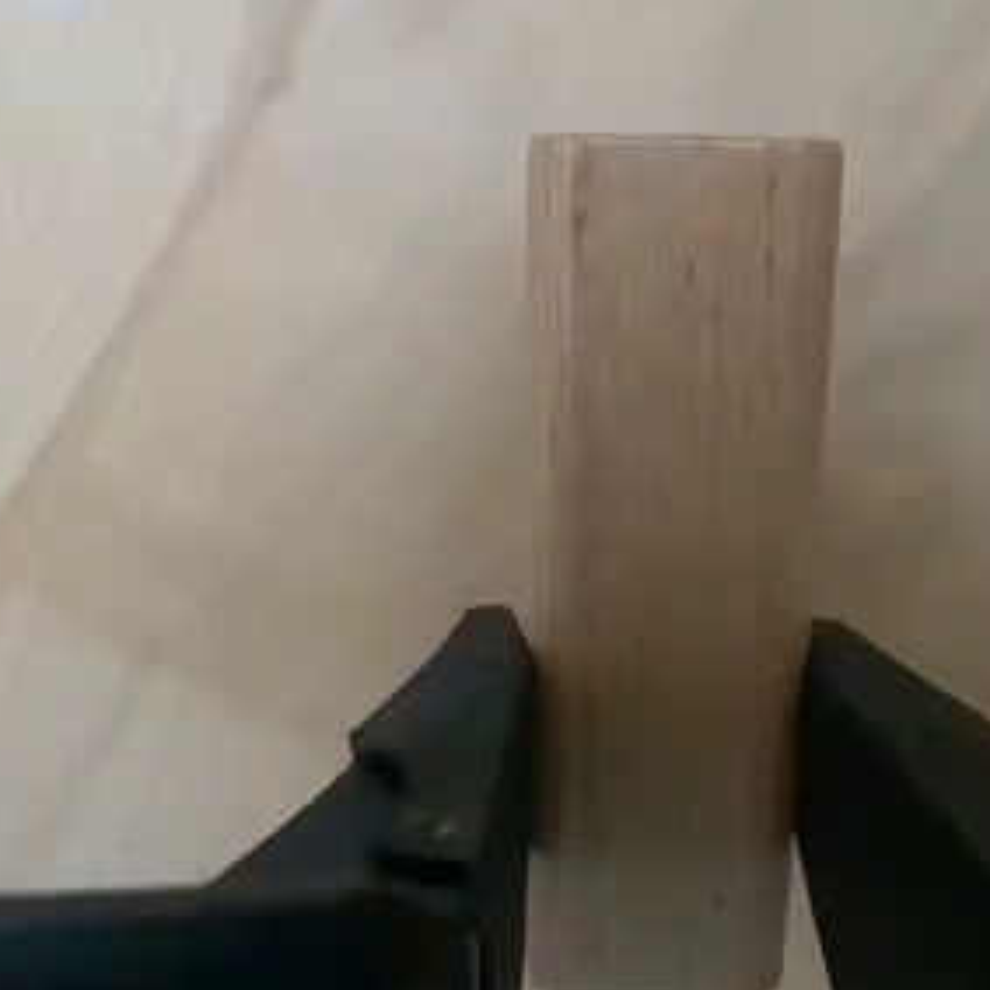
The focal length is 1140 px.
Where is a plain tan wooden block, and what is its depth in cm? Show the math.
Location: (680, 222)
Endpoints: (536, 568), (792, 568)
Size in pixels = 792 - 536 = 256 px
Actual size ≈ 2.2 cm
Distance from the camera = focal length · actual size / size in pixels = 1140 · 2.2 / 256 = 9.8 cm
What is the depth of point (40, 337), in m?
0.121
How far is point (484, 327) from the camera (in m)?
0.121
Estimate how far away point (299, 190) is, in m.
0.119
